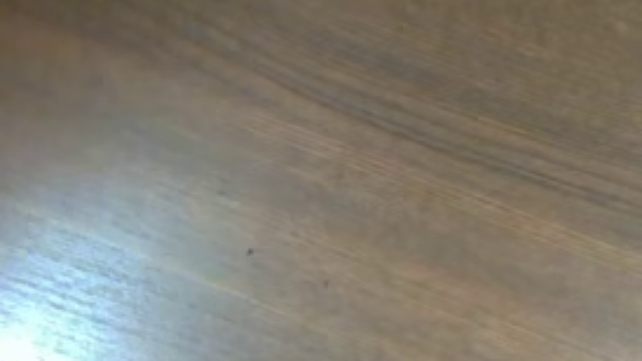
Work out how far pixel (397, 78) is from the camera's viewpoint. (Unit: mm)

350

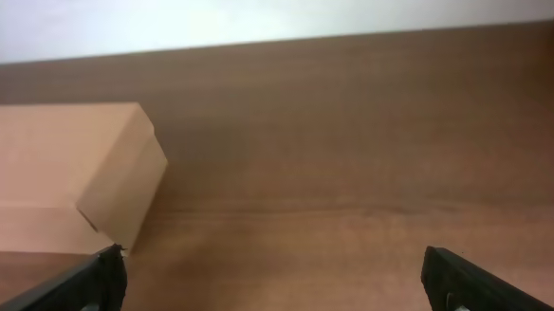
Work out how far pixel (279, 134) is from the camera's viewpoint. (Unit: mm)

430

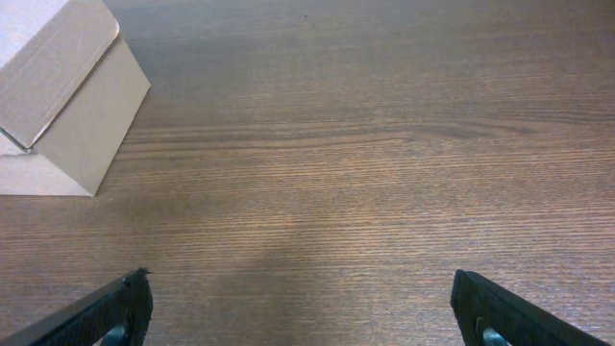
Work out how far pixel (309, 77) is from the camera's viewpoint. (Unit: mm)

310

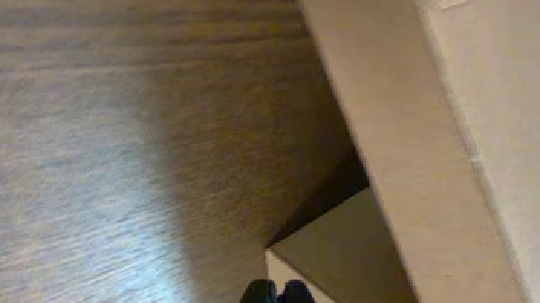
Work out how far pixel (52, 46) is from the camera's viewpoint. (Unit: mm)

138

